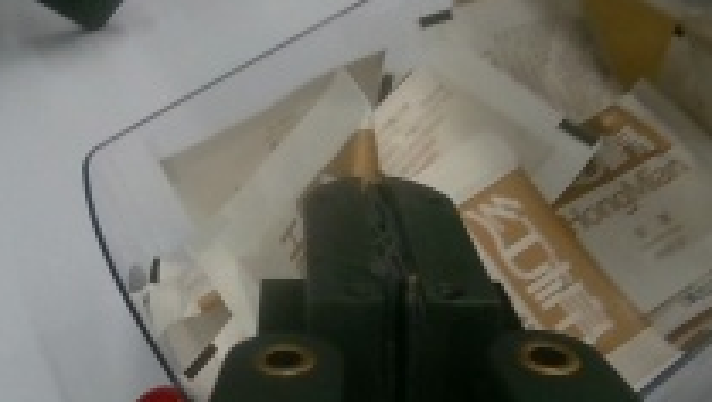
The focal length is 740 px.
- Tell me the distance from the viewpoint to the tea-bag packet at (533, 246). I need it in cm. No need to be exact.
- approx. 16 cm
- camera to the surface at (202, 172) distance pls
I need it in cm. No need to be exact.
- approx. 19 cm
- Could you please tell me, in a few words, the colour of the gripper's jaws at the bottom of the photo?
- Very dark, almost black
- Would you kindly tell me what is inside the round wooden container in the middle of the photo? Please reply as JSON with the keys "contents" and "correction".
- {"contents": "printed paper packets", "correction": "The container is clear and see-through, rather than wooden, and its visible sides are fairly straight with a rounded corner."}
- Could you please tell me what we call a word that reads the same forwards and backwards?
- A word that reads the same in both directions is called a palindrome.
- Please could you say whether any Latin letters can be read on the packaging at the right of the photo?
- Yes, the word "HongMian" can be read there.
